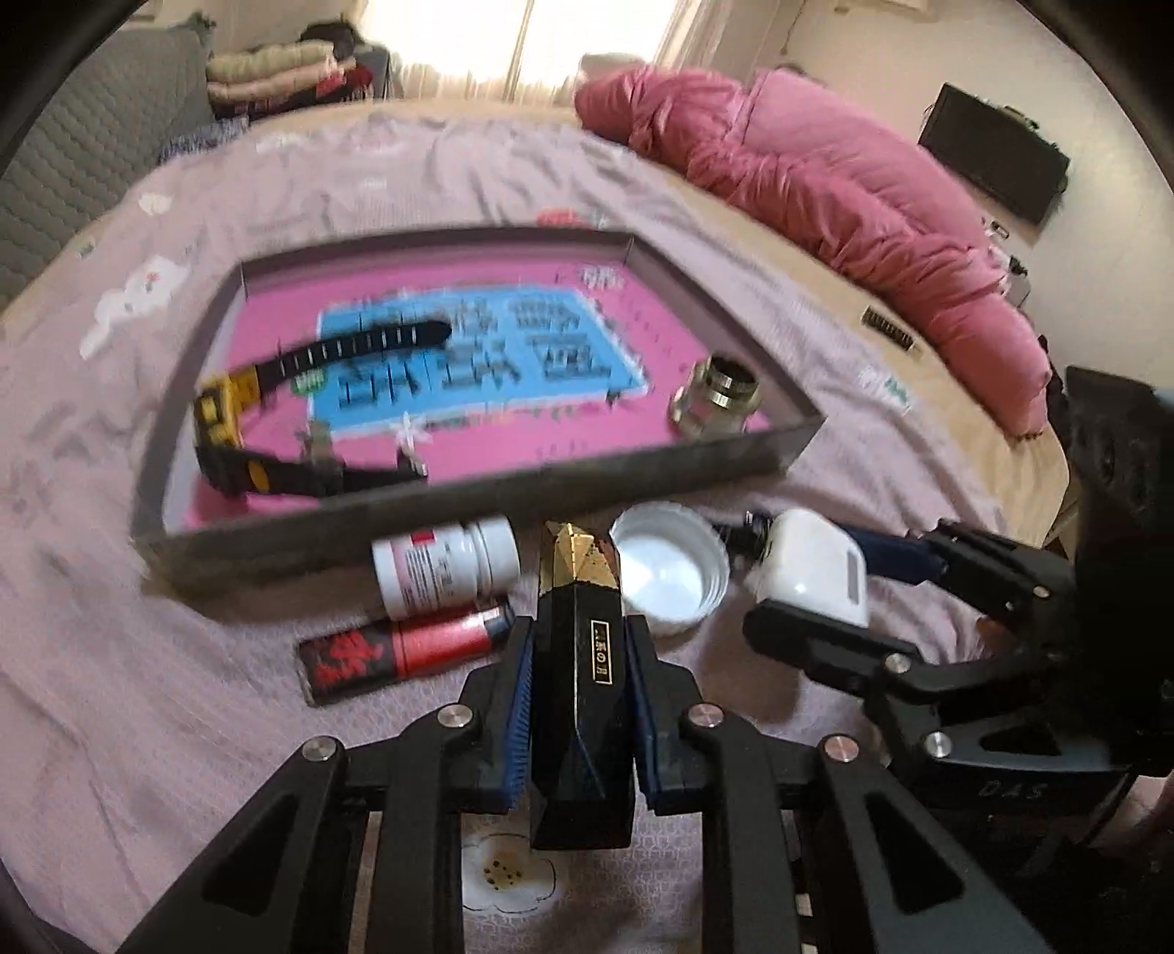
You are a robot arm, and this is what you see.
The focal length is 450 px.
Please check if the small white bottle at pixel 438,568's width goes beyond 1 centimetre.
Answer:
yes
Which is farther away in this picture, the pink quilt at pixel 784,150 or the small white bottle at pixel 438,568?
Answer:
the pink quilt
